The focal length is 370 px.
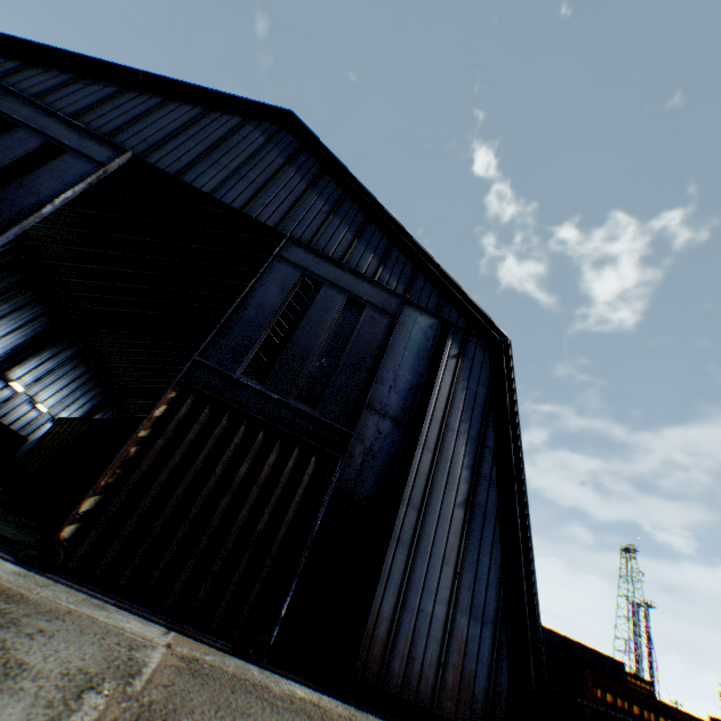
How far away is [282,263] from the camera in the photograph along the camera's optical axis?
38.7 ft

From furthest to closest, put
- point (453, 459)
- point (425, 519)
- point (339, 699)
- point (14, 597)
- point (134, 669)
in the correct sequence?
point (453, 459), point (425, 519), point (339, 699), point (14, 597), point (134, 669)

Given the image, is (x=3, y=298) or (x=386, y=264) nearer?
(x=386, y=264)

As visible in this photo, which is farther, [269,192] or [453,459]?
[269,192]

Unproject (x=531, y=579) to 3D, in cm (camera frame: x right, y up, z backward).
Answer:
(435, -555, -921)

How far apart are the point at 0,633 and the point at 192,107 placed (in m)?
16.7

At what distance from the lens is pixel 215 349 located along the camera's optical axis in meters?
9.72

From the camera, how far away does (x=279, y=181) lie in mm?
13854

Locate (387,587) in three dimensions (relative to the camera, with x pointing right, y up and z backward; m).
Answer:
(0.65, -5.28, -8.46)

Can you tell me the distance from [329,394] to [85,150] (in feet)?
35.8

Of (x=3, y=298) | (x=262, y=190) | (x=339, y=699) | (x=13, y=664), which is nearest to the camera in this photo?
(x=13, y=664)

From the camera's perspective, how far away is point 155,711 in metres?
3.45

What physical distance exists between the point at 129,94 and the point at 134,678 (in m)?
17.5

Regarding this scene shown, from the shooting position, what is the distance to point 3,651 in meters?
3.33

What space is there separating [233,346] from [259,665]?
23.0ft

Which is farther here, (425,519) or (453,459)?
(453,459)

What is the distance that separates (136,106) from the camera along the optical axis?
526 inches

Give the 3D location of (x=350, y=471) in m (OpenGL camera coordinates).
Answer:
(-0.25, -2.87, -9.45)

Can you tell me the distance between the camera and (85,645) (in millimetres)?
4170

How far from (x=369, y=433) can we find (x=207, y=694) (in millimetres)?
6459

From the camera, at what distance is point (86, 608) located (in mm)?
5663

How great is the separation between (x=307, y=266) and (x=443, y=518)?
8605mm

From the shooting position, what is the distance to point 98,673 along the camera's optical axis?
3595 millimetres
